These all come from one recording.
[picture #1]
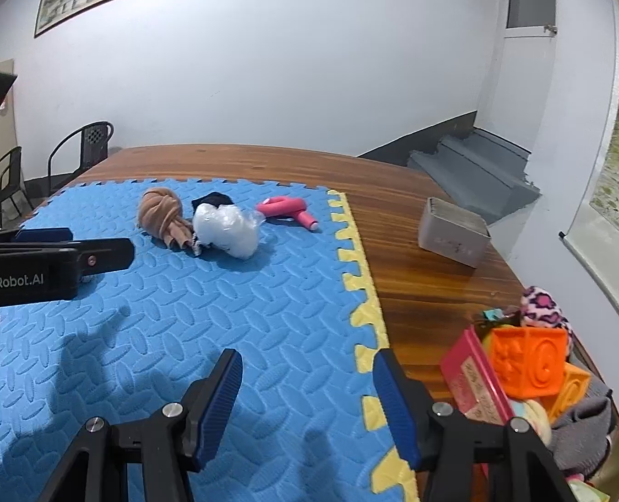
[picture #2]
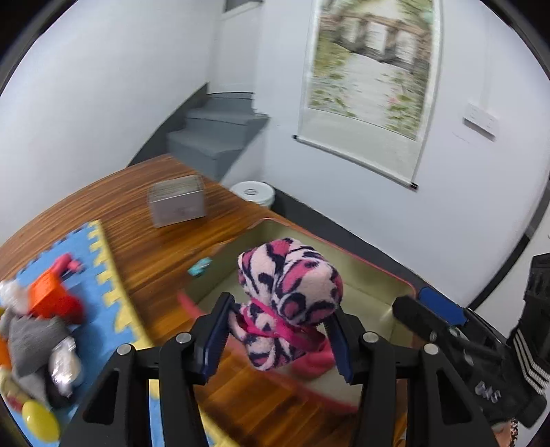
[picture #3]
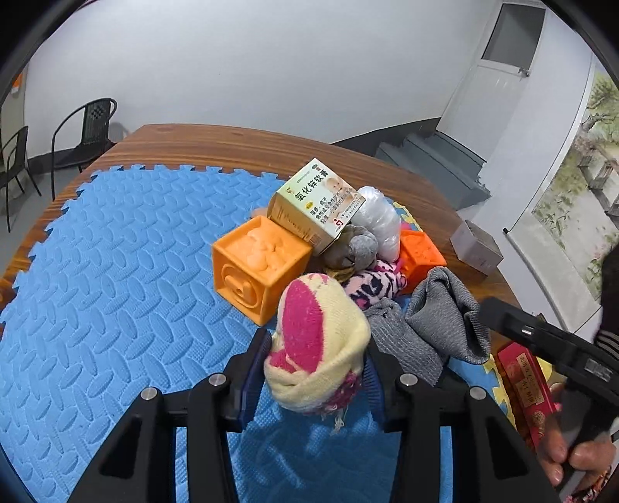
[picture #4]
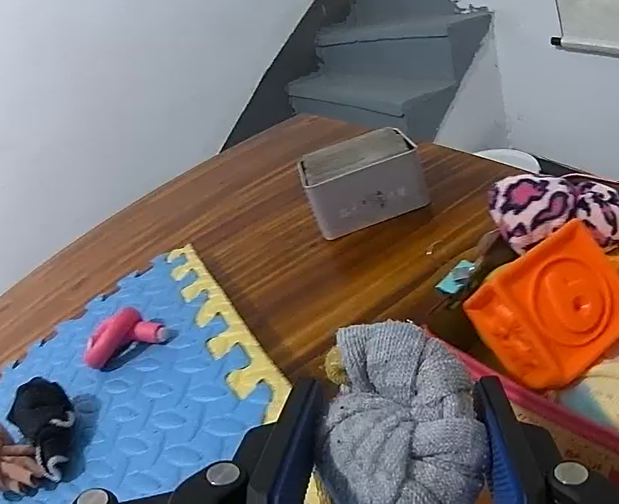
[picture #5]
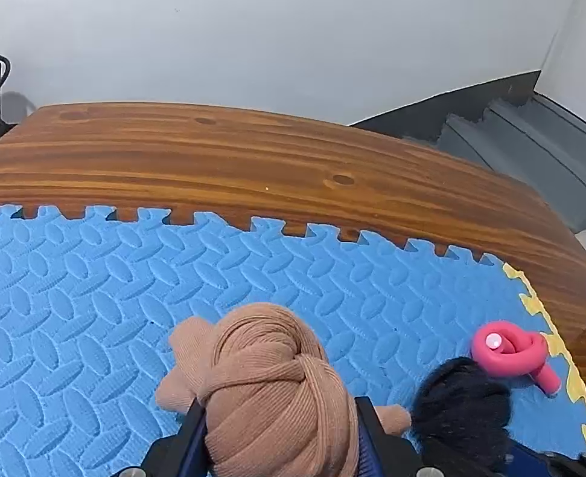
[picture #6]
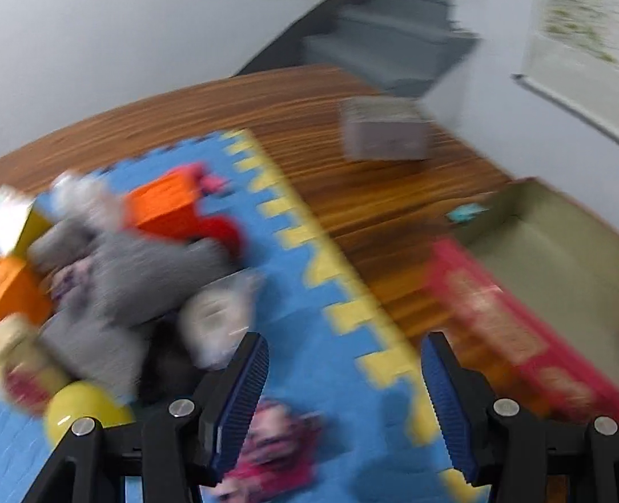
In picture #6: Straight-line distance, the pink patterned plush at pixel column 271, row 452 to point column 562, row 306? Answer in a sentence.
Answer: Going straight from the pink patterned plush at pixel column 271, row 452 to point column 562, row 306 covers 28.4 cm.
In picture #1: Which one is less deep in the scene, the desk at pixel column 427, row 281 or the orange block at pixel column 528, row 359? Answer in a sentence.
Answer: Of the desk at pixel column 427, row 281 and the orange block at pixel column 528, row 359, the lower depth value goes to the orange block.
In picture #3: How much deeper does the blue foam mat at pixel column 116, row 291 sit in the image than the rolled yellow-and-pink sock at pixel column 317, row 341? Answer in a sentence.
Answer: Depth-wise, the blue foam mat at pixel column 116, row 291 exceeds the rolled yellow-and-pink sock at pixel column 317, row 341 by 7.1 cm.
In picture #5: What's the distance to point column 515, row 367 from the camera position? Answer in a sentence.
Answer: Point column 515, row 367 appears at a camera distance of 19.9 cm.
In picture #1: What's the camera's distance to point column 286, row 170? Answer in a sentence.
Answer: The z-distance from the camera to point column 286, row 170 is 60.9 cm.
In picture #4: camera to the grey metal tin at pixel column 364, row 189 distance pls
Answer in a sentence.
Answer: From where the picture was taken, the grey metal tin at pixel column 364, row 189 is about 40.3 cm away.
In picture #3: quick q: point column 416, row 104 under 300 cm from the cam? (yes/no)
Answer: Yes.
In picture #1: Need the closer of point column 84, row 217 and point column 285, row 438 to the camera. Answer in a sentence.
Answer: Between point column 285, row 438 and point column 84, row 217, the nearer to the camera turns out to be point column 285, row 438.
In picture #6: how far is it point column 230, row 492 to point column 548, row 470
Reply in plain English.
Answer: Straight-line distance, point column 230, row 492 to point column 548, row 470: 14.3 cm.
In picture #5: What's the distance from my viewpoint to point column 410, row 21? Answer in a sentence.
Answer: The distance from the camera to point column 410, row 21 is 150.2 cm.
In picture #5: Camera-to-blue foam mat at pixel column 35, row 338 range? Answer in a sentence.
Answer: The camera's distance to the blue foam mat at pixel column 35, row 338 comes out to 17.0 cm.
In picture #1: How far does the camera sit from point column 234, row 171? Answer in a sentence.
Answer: Relative to the camera, point column 234, row 171 sits at a depth of 57.7 cm.
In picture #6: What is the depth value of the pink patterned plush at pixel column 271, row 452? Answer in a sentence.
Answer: The z-distance from the camera to the pink patterned plush at pixel column 271, row 452 is 14.6 cm.
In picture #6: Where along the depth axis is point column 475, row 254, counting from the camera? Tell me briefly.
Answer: Point column 475, row 254 is at a depth of 31.4 cm.
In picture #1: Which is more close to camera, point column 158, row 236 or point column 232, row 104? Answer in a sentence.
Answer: Of the two, point column 158, row 236 and point column 232, row 104, the one nearest the camera is point column 158, row 236.
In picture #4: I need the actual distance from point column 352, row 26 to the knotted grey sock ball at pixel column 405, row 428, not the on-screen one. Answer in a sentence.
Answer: Measured in 3D, the distance from point column 352, row 26 to the knotted grey sock ball at pixel column 405, row 428 is 211.5 cm.
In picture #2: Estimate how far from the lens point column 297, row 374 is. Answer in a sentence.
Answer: Relative to the camera, point column 297, row 374 sits at a depth of 20.0 cm.
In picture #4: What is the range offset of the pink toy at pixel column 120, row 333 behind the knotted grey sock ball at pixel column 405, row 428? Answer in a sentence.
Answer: The distance from the camera to the pink toy at pixel column 120, row 333 exceeds that to the knotted grey sock ball at pixel column 405, row 428 by 24.6 cm.
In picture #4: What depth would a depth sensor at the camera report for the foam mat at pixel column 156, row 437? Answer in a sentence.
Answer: As far as I can tell, the foam mat at pixel column 156, row 437 is 26.3 cm from the camera.
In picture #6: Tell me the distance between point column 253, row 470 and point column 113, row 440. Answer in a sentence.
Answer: The 3D distance between point column 253, row 470 and point column 113, row 440 comes to 10.2 cm.
